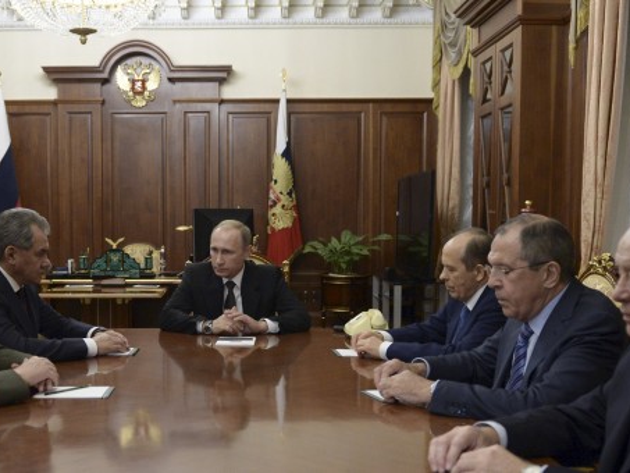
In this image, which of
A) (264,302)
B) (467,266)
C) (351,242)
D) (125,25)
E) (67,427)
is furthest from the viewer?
(351,242)

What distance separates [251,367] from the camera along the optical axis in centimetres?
324

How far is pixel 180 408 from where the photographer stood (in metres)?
2.56

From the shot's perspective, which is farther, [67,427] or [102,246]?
[102,246]

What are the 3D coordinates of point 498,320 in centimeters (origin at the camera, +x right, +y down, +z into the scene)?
(75, 34, 343)

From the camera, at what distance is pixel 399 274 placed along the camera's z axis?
7758 millimetres

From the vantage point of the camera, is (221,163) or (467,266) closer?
(467,266)

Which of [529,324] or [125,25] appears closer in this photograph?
[529,324]

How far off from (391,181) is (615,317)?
6.36m

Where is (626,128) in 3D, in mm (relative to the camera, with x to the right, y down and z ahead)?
(1540, -533, 4134)

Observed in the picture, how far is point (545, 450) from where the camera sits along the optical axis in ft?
6.99

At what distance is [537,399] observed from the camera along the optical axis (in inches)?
94.0

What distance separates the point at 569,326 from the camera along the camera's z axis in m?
2.53

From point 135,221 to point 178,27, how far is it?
6.84 ft

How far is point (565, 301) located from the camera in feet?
8.58

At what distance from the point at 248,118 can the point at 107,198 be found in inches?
67.2

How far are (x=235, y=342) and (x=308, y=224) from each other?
5.07 m

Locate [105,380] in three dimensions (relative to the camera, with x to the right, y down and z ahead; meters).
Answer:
(-0.75, 0.52, 3.01)

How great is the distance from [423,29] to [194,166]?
278 centimetres

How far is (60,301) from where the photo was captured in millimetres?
7212

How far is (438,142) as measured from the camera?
7792 millimetres

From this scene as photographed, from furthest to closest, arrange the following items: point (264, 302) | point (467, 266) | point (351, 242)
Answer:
point (351, 242) > point (264, 302) > point (467, 266)

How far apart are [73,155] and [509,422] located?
743 cm
